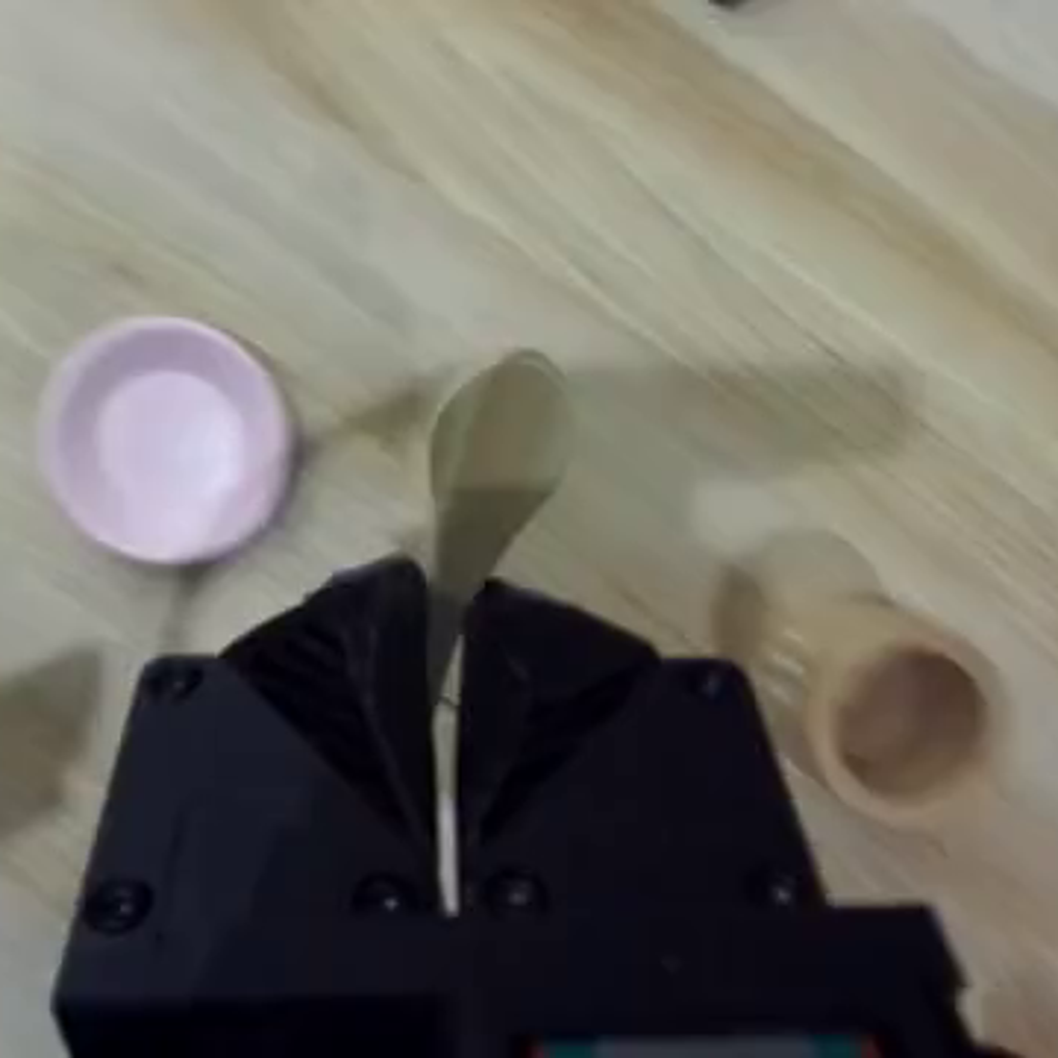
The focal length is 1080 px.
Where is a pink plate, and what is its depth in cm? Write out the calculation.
Position in the image: (168, 439)
Edges: (39, 442), (292, 442)
Span in the image = 292 - 39 = 253 px
Actual span ≈ 8.2 cm
Depth = focal length × actual span / span in the image = 1080 × 8.2 / 253 = 35.0 cm
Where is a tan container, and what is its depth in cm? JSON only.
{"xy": [903, 715], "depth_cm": 32.3}
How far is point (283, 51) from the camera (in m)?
0.353
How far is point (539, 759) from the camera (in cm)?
15.0
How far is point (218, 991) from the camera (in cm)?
10.3
